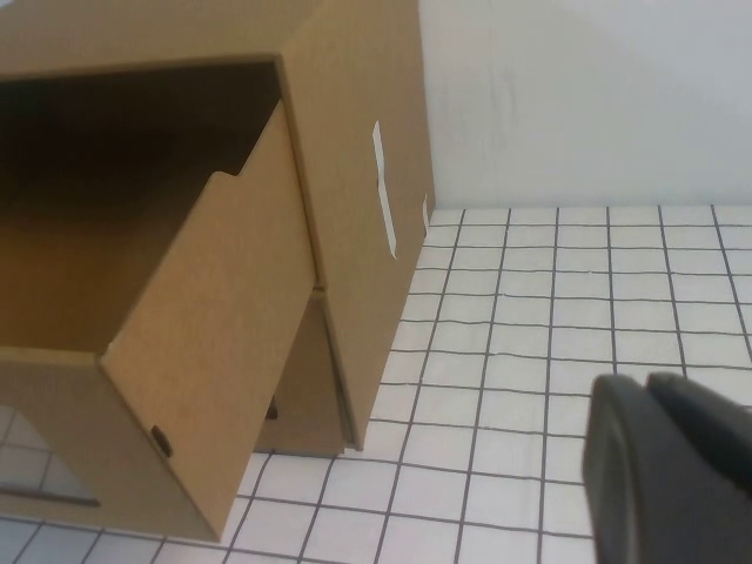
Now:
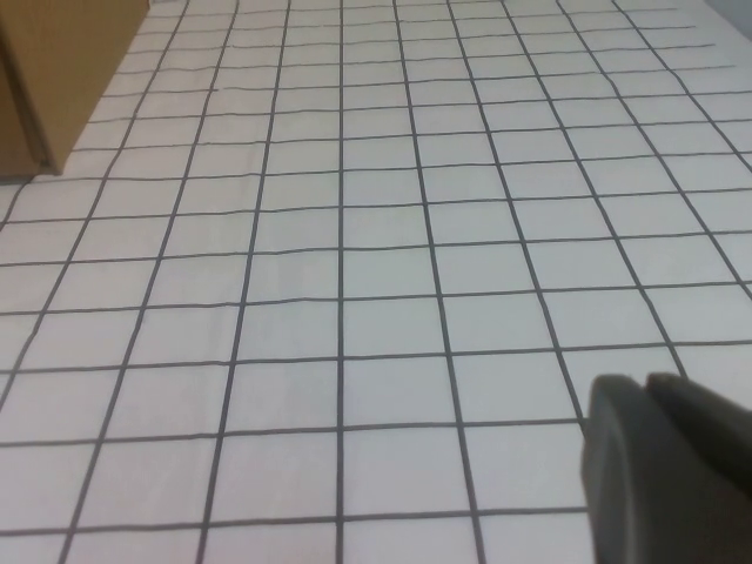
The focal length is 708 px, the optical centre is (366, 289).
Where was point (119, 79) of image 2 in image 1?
[404, 328]
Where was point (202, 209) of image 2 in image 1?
[488, 520]
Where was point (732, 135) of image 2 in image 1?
out of view
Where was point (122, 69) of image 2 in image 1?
[406, 316]
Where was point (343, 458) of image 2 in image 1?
out of view
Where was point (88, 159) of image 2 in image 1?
[384, 433]
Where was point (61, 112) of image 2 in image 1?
[366, 391]
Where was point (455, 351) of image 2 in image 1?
out of view
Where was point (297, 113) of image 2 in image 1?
[572, 397]
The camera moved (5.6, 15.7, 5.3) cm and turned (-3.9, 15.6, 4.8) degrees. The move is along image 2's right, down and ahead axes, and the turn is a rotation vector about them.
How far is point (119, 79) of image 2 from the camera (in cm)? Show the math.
In image 1: (404, 328)
Lens distortion: small
With the camera's turn undone = (404, 328) rotated by (3.9, -15.6, -4.8) degrees = (210, 285)
Parallax in y = 285 - 79 = 206 px
Pixels from centre = 285 - 289 = -4 px
Depth = (focal length * move down - pixels from centre * move ahead) / parallax = (708 * 15.7 - (-4) * 5.3) / 206 = (11115.6 - (-21.2)) / 206 = 11136.8 / 206 = 54.1 cm
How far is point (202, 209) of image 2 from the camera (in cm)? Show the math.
In image 1: (488, 520)
Lens distortion: small
With the camera's turn undone = (488, 520) rotated by (3.9, -15.6, -4.8) degrees = (310, 462)
Parallax in y = 462 - 209 = 253 px
Pixels from centre = 462 - 289 = 173 px
Depth = (focal length * move down - pixels from centre * move ahead) / parallax = (708 * 15.7 - 173 * 5.3) / 253 = (11115.6 - 916.9) / 253 = 10198.7 / 253 = 40.3 cm
